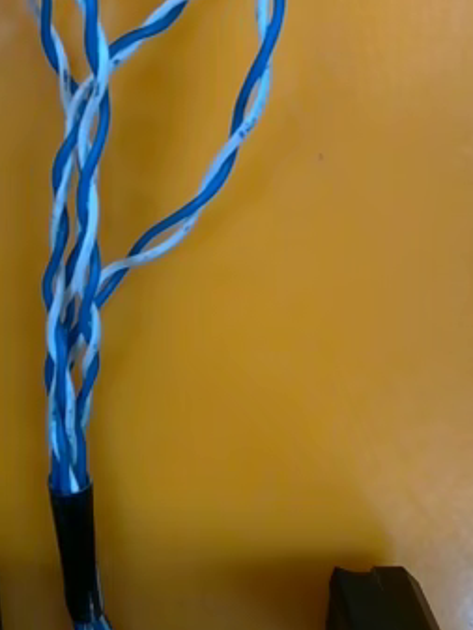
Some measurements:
The surface at <344, 627>: more than 2 inches from the lens or not? Yep.
The surface at <417, 350>: more than 8 inches from the lens or not? Nope.
The surface at <296, 303>: more than 2 inches from the lens or not? Yep.
The surface at <468, 19>: more than 5 inches from the lens or not? Nope.
The surface at <88, 94>: more than 2 inches from the lens or not? Yep.
The surface at <219, 539>: more than 6 inches from the lens or not? Nope.
distance camera the surface at <258, 546> About 4.2 inches.
Q: distance between the surface at <219, 539> and the surface at <296, 303>? About 1.4 inches.
